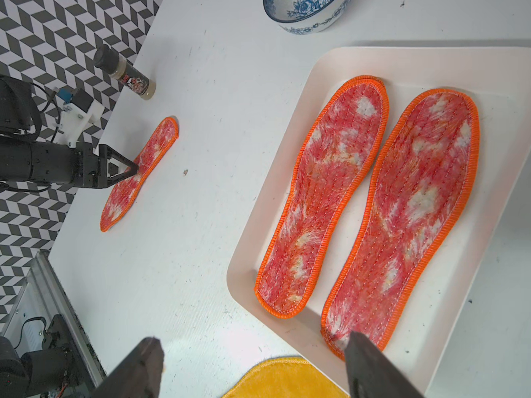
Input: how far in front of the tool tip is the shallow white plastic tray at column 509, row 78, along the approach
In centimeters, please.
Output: 15.8 cm.
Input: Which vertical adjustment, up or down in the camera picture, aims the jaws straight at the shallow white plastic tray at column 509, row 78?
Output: Up.
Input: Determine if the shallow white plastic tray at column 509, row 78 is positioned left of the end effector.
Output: No.
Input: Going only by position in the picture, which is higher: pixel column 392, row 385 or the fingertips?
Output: The fingertips.
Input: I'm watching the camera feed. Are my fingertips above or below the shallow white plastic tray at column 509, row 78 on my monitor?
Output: Below.
